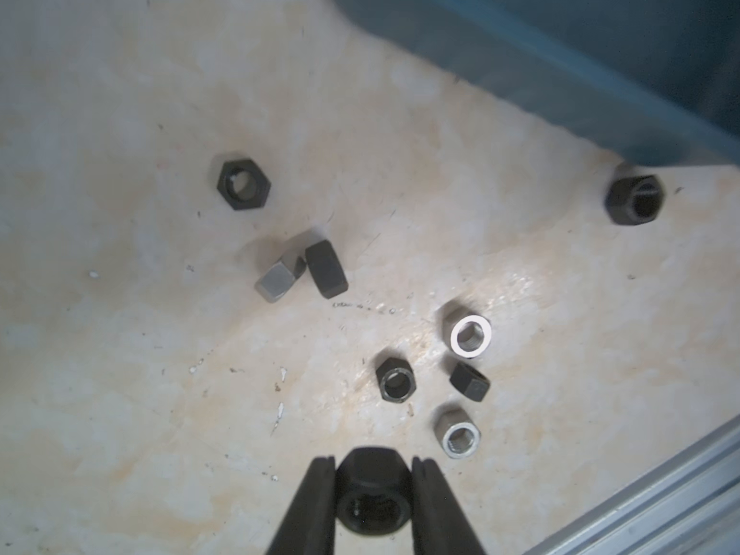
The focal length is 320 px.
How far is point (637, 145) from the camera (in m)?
0.142
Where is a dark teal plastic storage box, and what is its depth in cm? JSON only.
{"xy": [670, 68], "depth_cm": 16.5}
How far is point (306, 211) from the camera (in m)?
0.161
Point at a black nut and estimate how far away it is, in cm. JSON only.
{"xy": [242, 186], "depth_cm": 15.3}
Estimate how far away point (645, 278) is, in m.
0.193
